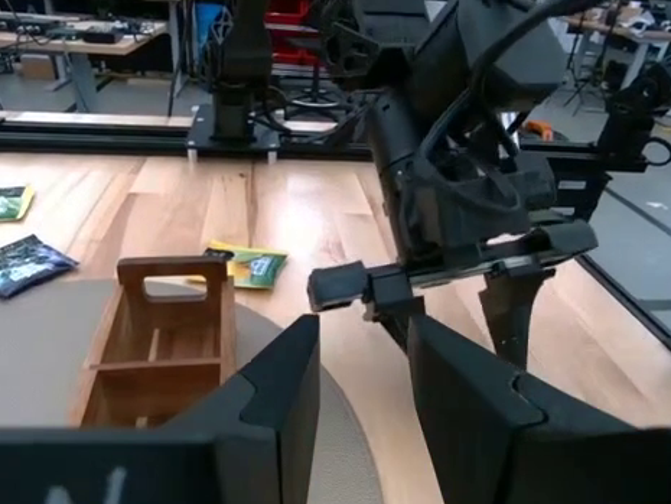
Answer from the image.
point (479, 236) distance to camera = 24.9 cm
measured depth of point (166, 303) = 31.6 cm
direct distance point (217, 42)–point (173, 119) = 23.3 cm
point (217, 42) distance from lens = 55.5 cm
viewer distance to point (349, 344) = 34.5 cm
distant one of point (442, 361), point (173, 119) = Point (173, 119)
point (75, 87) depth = 200.3 cm
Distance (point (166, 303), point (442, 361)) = 27.0 cm
